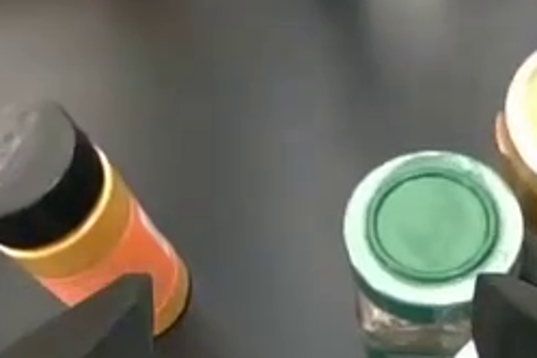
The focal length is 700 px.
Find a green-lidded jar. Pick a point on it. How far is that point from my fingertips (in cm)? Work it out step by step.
Where the fingertips would meet: at (316, 301), depth: about 11.0 cm
Green-lidded jar: at (434, 223), depth: about 17.4 cm
Forward = object depth - fingertip depth = 17.4 - 11.0 = 6.4 cm
Right of the fingertips: about 3.5 cm
Down from the fingertips: about -0.8 cm
Total distance = sqrt(forward^2 + right^2 + down^2) = sqrt(6.4^2 + 3.5^2 + (-0.8)^2) = 7.3 cm
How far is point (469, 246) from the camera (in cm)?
16.8
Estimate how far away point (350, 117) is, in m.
0.33
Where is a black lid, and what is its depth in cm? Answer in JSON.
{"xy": [26, 175], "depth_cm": 21.1}
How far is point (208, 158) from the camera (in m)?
0.34
